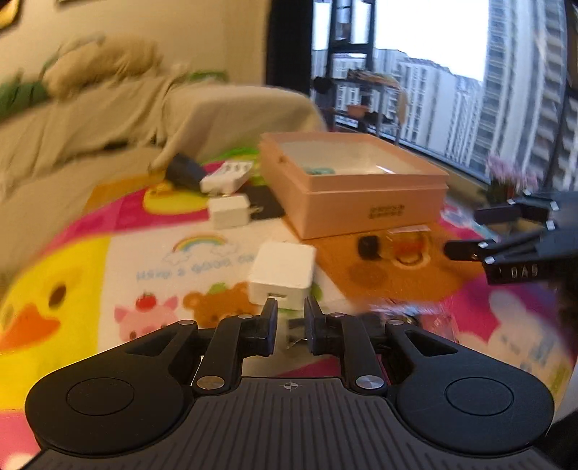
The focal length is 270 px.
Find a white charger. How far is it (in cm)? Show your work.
Position in the image: (282, 274)
Edges: (250, 270), (312, 279)
Size in the image = √((312 − 250)² + (279 − 270)²) = 63 px
Real size ≈ 4.5 cm
Distance = focal length × real size / size in the image = 270 × 4.5 / 63 = 19.3 cm
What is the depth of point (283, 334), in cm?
17.8
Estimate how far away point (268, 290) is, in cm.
18.7
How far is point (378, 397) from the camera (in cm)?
5.5
